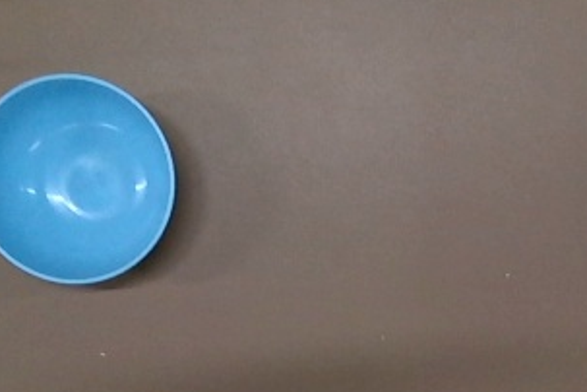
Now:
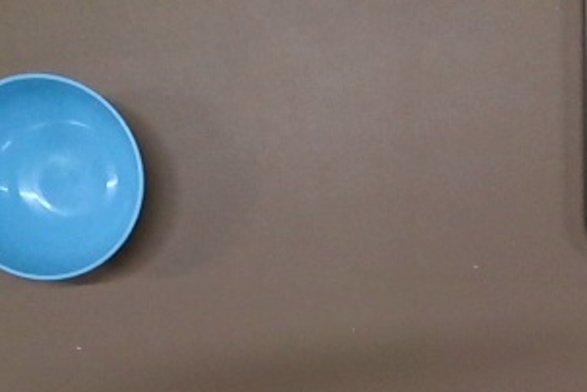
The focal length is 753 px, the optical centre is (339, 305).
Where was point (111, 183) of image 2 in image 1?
[140, 186]
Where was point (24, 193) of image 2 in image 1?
[51, 195]
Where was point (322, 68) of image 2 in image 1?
[355, 73]
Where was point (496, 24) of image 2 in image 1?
[532, 30]
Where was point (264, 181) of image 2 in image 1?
[294, 186]
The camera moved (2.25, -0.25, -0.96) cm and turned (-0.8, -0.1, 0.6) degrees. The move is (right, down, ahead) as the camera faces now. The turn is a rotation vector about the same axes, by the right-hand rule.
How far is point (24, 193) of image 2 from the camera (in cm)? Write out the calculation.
Match in image 1: (51, 195)
Lens distortion: small
With the camera's turn undone = (51, 195) rotated by (0.8, 0.1, -0.6) degrees = (51, 187)
Disparity in x = 51 - 24 = 27 px
Pixels from centre = 51 - 339 = -288 px
Depth = (focal length · move right - pixels from centre · move ahead) / disparity = (753 · 2.25 - (-288) · (-0.96)) / 27 = (1694.25 - 276.48) / 27 = 1417.77 / 27 = 52.5 cm
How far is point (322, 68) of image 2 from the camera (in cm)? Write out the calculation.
Match in image 1: (355, 73)
Lens distortion: small
With the camera's turn undone = (355, 73) rotated by (0.8, 0.1, -0.6) degrees = (354, 61)
Disparity in x = 354 - 322 = 32 px
Pixels from centre = 354 - 339 = 15 px
Depth = (focal length · move right - pixels from centre · move ahead) / disparity = (753 · 2.25 - 15 · (-0.96)) / 32 = (1694.25 - (-14.4)) / 32 = 1708.65 / 32 = 53.4 cm
